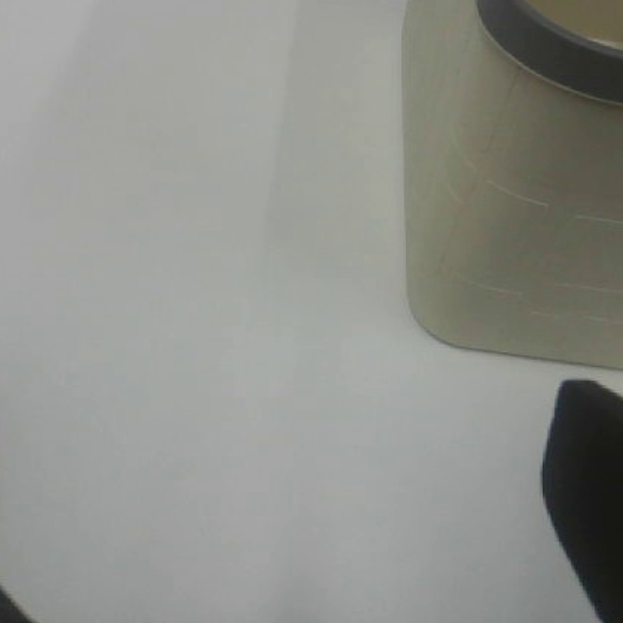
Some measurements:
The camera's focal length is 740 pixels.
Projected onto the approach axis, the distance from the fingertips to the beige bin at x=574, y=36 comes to 16 cm.
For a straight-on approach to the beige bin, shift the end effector 11 cm right and 5 cm up.
